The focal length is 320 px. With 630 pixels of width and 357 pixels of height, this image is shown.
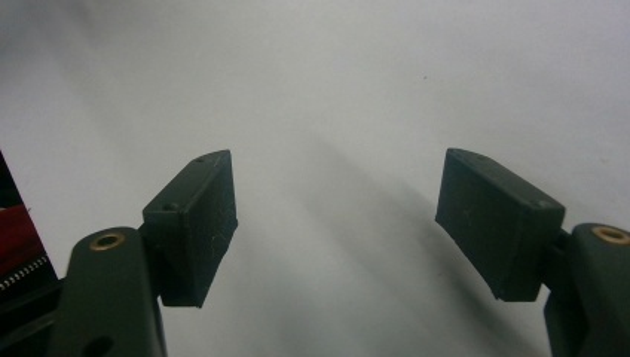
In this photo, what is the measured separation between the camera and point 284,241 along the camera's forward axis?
133 millimetres

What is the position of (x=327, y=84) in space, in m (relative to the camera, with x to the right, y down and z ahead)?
(0.006, -0.046, 0.157)

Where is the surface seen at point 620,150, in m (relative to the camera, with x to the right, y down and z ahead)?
(0.106, -0.009, 0.111)

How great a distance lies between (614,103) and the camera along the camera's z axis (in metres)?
0.117

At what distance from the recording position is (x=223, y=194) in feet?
0.300

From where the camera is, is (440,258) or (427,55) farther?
(427,55)

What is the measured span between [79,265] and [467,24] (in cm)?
16.9

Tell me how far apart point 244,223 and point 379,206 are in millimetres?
59

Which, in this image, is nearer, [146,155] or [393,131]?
[393,131]

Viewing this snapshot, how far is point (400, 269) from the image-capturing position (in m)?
0.116

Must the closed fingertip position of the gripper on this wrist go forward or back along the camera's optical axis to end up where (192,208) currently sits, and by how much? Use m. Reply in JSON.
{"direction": "back", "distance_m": 0.042}

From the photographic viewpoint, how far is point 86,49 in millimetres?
228

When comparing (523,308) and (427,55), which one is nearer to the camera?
(523,308)

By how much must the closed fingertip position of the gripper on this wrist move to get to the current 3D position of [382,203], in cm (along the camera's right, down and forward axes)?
(1.8, 0.3, 1.5)

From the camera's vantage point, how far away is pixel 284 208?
139 millimetres

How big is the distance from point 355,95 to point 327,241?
0.068m

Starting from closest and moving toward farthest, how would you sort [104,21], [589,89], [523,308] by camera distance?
[523,308] → [589,89] → [104,21]

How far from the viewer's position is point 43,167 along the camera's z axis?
0.195 metres

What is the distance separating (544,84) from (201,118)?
0.521ft

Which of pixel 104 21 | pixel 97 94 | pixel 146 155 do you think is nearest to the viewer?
pixel 146 155

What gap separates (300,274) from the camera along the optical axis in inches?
4.97

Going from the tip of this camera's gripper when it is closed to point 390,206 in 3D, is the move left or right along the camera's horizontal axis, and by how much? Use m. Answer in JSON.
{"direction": "right", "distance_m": 0.021}

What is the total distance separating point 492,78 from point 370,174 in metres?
0.066

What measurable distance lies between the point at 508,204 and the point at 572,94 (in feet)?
0.279

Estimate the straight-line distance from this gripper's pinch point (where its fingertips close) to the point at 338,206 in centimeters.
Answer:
2.1

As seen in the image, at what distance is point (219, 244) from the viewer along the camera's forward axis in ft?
0.286

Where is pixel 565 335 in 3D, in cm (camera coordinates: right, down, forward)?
(4.9, 3.1, 6.3)
